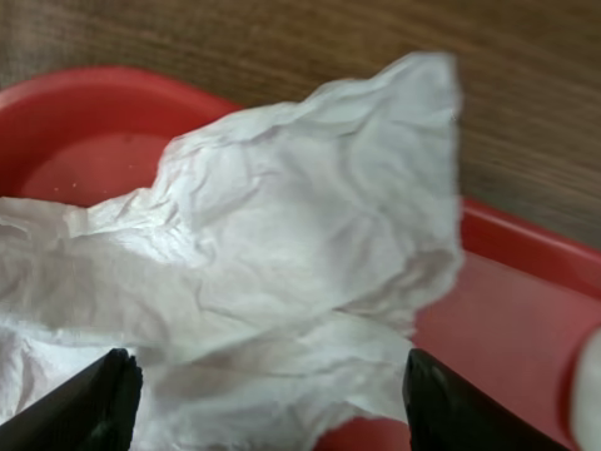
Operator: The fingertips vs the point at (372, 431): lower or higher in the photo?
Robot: higher
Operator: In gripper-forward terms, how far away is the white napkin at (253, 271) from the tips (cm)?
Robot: 3.0 cm
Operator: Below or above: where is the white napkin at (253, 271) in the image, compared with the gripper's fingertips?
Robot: above
